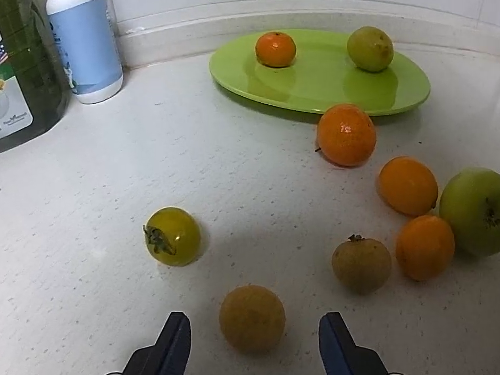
Could you estimate how far the dull brownish-yellow round fruit at (251, 317) is from the camera? Report lengths in millimetres.
125 mm
how far away is the small mandarin from the camera in this shot
Report lengths in millimetres.
287 mm
Checking: how far is the yellow-green fruit at (370, 49) from my camera right now? Report lengths in millimetres.
273 mm
Give me the width of the dull brownish-yellow round fruit at (251, 317), please. Report lengths in millimetres.
27 mm
How far is the small mandarin at (275, 49) to the yellow-green fruit at (370, 49)? Report lengths in millimetres.
95 mm
